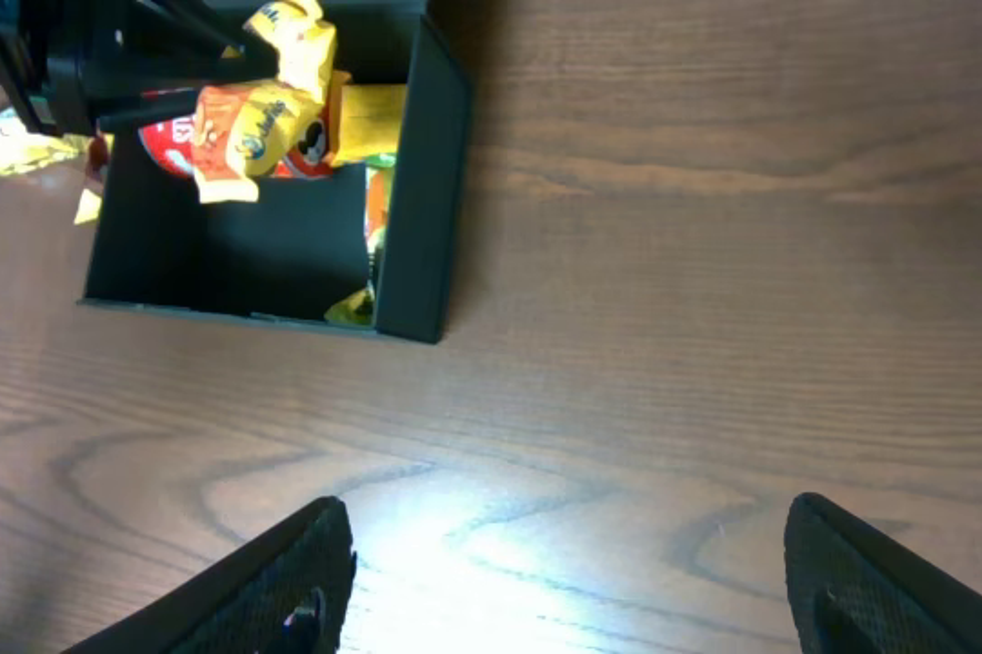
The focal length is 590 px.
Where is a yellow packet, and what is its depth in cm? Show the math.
Pixel: (300, 51)
Opposite edges: (280, 63), (333, 29)
Size in pixels = sqrt((333 - 280)^2 + (63 - 29)^2) = 63 px
Actual size: about 3.2 cm
Depth = focal length * actual size / size in pixels = 590 * 3.2 / 63 = 30.0 cm
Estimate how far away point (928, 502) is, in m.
0.317
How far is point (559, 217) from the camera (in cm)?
37.8
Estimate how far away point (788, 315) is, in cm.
34.3
